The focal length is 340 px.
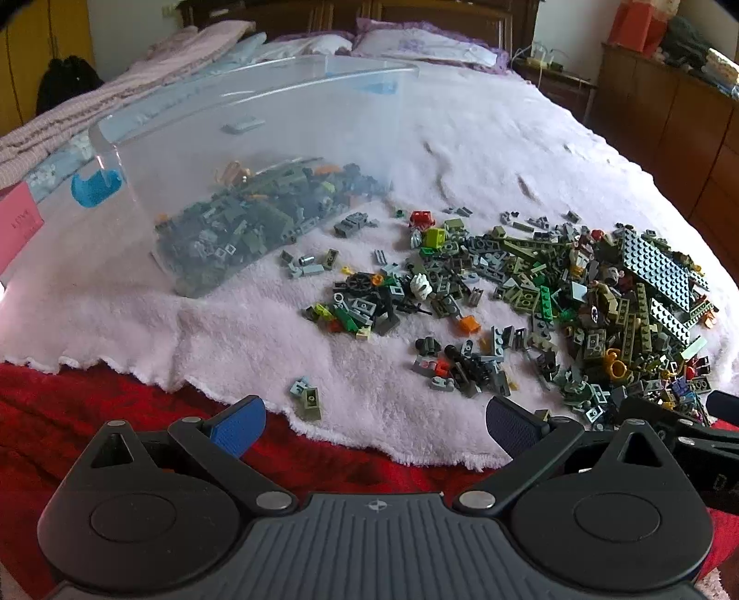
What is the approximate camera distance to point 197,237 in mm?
220

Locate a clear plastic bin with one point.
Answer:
[240, 153]

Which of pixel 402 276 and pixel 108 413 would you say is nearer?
pixel 108 413

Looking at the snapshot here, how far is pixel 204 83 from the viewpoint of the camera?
0.26 m

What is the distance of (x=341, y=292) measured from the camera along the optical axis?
0.26 meters

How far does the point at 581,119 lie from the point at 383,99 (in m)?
1.83

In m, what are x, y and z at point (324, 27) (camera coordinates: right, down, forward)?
(-0.293, -1.561, 1.353)

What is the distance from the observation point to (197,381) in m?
0.20

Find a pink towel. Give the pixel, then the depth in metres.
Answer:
(259, 333), 0.231 metres

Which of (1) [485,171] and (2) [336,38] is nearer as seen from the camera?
(1) [485,171]

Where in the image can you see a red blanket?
(55, 406)

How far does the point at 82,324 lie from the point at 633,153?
6.539 feet

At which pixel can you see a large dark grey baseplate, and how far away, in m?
[655,267], 0.253 m

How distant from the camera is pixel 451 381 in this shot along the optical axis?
0.686 feet

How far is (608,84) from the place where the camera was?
1.29 m

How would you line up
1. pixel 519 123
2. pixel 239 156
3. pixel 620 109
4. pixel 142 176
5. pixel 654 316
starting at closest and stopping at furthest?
pixel 142 176
pixel 239 156
pixel 654 316
pixel 519 123
pixel 620 109

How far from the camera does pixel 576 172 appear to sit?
45.6 cm

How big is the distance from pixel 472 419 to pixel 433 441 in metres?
0.03

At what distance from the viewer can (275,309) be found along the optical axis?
247 millimetres

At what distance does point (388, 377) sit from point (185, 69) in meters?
1.43

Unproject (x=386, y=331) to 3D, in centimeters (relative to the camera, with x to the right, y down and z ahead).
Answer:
(0.6, 0.9, 23.9)

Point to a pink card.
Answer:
(16, 221)
